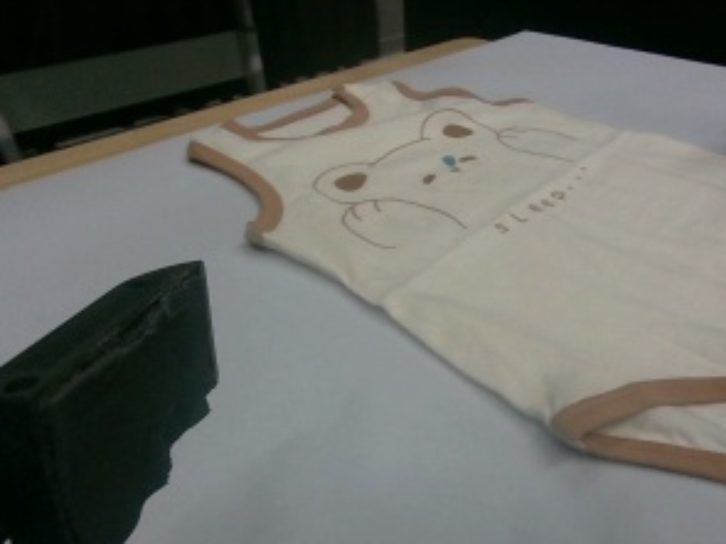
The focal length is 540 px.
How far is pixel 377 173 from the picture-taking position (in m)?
0.358

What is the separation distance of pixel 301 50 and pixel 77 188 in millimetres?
2267

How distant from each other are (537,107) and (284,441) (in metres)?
0.361

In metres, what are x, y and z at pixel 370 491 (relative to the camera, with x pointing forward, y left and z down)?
(0.174, -0.003, 0.071)

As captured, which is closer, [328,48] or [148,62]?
[148,62]

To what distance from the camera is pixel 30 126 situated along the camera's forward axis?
1.652 metres

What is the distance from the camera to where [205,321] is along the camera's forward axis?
0.085 meters

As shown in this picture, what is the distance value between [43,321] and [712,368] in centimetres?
29.1

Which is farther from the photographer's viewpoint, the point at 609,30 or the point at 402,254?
the point at 609,30

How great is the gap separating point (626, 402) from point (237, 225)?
0.225 meters

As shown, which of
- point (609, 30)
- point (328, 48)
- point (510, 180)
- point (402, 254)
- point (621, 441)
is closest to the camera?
point (621, 441)

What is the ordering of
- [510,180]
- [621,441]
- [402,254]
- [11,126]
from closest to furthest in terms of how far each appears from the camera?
1. [621,441]
2. [402,254]
3. [510,180]
4. [11,126]

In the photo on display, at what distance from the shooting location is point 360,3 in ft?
8.399

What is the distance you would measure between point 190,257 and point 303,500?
0.528ft

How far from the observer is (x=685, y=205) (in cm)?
29.8

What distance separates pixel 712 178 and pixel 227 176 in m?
0.321

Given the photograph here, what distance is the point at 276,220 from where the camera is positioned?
1.039 feet

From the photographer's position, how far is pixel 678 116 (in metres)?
0.410

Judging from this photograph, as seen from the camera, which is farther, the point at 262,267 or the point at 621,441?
the point at 262,267

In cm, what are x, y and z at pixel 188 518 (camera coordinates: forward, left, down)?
(17.4, 5.4, 7.7)

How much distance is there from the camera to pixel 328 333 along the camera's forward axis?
236 millimetres

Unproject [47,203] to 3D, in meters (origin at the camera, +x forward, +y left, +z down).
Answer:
(0.357, 0.195, -0.043)

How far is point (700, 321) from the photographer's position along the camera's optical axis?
0.722ft
